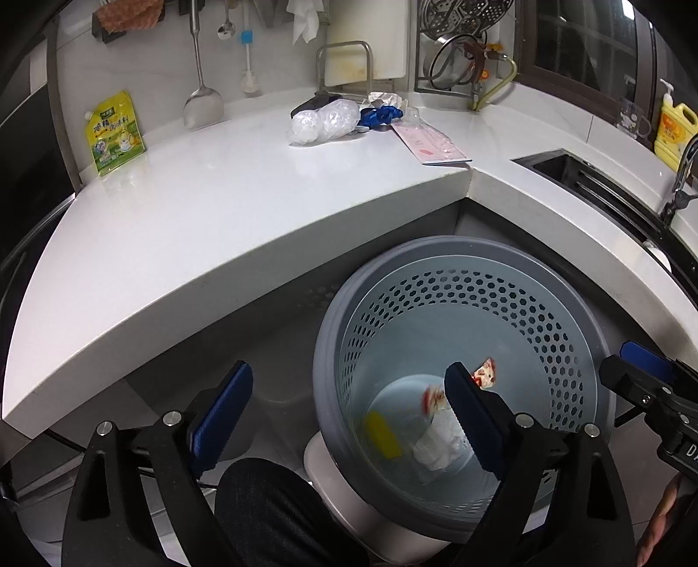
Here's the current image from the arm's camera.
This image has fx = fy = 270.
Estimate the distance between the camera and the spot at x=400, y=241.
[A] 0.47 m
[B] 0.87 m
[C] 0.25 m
C
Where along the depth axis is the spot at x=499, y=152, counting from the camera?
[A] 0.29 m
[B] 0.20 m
A
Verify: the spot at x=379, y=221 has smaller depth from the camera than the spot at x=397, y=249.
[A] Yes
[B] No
A
